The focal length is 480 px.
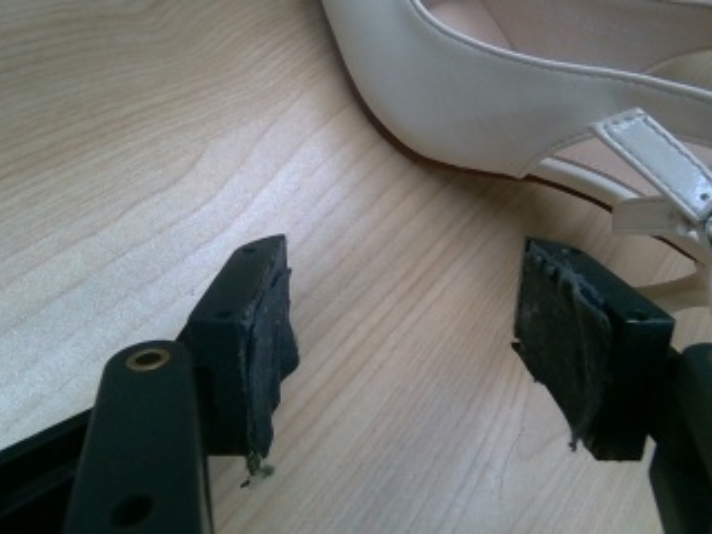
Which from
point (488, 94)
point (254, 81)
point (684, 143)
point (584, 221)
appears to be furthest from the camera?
point (584, 221)

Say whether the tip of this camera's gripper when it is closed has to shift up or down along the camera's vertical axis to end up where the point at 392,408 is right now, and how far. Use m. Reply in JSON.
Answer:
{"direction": "down", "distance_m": 0.033}

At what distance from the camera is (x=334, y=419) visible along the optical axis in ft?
0.41

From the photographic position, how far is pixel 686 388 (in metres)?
0.07

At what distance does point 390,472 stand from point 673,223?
0.298 feet

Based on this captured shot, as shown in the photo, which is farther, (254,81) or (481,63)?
(254,81)

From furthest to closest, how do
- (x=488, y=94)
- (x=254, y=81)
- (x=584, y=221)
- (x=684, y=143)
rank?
(x=584, y=221) > (x=254, y=81) > (x=488, y=94) > (x=684, y=143)

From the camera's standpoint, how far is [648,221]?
115 millimetres

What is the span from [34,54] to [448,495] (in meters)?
0.16

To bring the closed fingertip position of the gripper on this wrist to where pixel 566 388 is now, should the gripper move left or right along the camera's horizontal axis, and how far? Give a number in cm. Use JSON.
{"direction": "right", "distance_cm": 2.6}

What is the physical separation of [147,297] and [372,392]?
64mm

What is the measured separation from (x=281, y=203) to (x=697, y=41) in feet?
0.43

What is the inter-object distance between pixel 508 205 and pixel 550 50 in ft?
0.20

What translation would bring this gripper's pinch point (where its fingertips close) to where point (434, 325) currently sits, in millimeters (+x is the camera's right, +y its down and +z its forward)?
(14, 12, 35)

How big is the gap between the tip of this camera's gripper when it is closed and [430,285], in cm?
4.2

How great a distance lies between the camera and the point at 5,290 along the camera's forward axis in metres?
0.11

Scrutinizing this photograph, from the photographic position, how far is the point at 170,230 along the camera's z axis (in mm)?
127

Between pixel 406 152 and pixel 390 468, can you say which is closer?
pixel 390 468

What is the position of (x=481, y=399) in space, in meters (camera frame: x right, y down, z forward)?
(0.038, 0.040, 0.145)

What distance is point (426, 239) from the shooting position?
0.517 feet

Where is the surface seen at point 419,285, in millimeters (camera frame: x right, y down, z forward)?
(20, 6, 150)

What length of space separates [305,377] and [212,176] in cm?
6.2

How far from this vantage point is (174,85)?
0.14 m

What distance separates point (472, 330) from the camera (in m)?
0.15

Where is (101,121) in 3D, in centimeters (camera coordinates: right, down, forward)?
(-6.9, -4.0, 13.0)

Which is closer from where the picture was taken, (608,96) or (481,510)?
(608,96)

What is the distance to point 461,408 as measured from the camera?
0.14 metres
